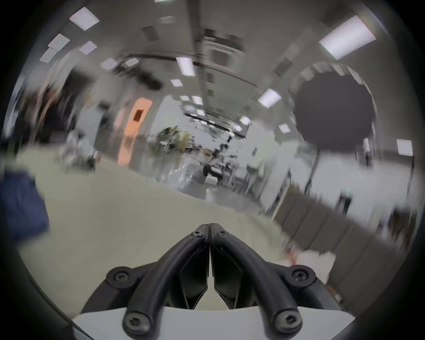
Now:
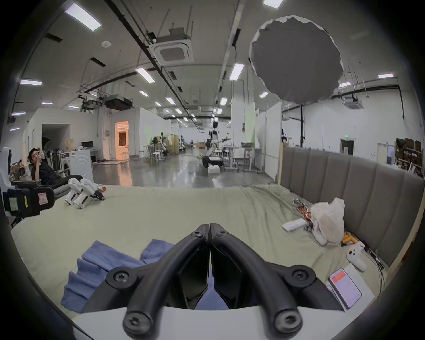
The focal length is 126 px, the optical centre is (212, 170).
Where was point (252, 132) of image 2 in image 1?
[261, 159]
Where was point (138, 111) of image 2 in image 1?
[163, 96]
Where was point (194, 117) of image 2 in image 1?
[212, 123]
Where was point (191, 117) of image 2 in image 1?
[209, 123]
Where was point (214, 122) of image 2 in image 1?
[229, 136]
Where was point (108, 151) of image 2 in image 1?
[120, 121]
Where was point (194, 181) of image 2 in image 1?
[188, 184]
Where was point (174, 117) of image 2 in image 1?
[194, 116]
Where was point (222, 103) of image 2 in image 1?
[243, 122]
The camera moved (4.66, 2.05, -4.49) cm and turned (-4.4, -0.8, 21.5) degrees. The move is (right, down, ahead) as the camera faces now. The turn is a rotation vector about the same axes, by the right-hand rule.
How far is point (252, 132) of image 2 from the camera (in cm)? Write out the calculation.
Same point in image 1: (261, 159)
Lens distortion: small
Corrected for the turn = (261, 159) rotated by (4.4, 0.8, -21.5) degrees = (254, 131)
Disparity in x = 254 - 252 = 2 px, too small to triangulate
Depth by eye ≈ 363.3 cm
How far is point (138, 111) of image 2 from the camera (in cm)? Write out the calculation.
Same point in image 1: (163, 96)
Lens distortion: too large to triangulate
Depth by eye ≈ 571.9 cm
